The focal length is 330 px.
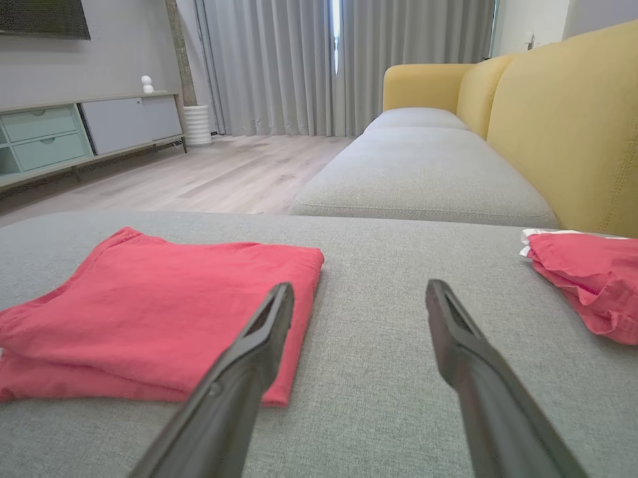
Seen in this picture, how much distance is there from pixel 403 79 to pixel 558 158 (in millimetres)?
2164

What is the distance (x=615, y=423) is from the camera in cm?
16.3

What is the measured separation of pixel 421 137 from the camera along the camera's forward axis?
3.779 feet

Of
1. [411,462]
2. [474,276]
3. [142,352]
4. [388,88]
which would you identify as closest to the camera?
[411,462]

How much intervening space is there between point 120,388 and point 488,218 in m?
0.593

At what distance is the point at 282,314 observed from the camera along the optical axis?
0.320ft

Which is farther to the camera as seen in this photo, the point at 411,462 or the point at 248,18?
the point at 248,18

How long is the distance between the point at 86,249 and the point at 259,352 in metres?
0.426

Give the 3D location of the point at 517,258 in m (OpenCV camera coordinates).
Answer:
(0.217, 0.021, 0.336)

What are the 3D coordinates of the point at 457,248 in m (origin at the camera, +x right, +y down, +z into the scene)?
(0.159, 0.011, 0.362)

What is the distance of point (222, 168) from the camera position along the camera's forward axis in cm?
249.8

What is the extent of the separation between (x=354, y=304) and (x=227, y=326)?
104mm

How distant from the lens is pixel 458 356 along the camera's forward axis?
0.075 metres

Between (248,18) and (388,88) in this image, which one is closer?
(388,88)

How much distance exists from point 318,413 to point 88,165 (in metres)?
2.981

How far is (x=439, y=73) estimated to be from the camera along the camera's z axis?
243.1 cm

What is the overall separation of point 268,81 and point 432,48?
1.710m

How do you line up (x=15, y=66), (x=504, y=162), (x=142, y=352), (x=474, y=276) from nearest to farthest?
(x=142, y=352) → (x=474, y=276) → (x=504, y=162) → (x=15, y=66)

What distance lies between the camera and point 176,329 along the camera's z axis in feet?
0.753

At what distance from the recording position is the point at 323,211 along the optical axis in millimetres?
672

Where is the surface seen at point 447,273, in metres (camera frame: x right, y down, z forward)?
(0.126, 0.034, 0.310)

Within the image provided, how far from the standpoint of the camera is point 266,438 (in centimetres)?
18.4

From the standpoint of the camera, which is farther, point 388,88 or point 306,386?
point 388,88
